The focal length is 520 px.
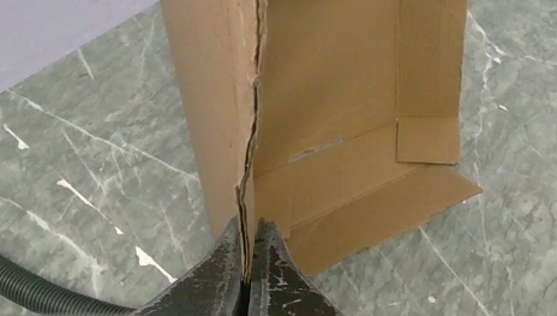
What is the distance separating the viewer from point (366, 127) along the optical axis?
0.479 m

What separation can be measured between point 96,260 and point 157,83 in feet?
0.713

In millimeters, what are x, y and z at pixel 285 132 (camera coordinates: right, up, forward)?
(6, 21, 442)

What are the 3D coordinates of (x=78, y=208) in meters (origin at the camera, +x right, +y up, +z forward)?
(-0.176, -0.045, 0.456)

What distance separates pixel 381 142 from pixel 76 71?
34.9cm

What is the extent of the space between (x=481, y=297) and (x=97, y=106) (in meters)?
0.408

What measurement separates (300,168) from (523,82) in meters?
0.263

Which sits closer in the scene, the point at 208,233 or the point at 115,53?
the point at 208,233

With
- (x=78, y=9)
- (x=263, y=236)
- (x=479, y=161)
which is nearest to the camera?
(x=263, y=236)

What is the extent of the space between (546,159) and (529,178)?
1.19 inches

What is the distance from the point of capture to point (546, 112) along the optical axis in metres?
0.506

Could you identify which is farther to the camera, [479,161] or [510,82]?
[510,82]

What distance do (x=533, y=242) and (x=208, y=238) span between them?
263 millimetres

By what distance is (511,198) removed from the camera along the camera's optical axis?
0.440 metres

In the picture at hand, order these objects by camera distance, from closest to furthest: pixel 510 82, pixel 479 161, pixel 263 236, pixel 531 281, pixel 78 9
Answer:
1. pixel 263 236
2. pixel 531 281
3. pixel 479 161
4. pixel 510 82
5. pixel 78 9

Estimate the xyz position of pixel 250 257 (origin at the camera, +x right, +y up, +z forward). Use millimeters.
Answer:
(-6, -22, 113)

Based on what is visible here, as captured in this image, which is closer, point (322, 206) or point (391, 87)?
point (322, 206)

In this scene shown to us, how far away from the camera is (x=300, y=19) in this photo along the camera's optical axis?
0.398 meters

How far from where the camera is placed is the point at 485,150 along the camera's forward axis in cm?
47.7

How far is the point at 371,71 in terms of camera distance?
0.453 m

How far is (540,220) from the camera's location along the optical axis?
1.391 feet

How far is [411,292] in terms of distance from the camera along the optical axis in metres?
0.388

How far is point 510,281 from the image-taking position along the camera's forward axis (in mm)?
389
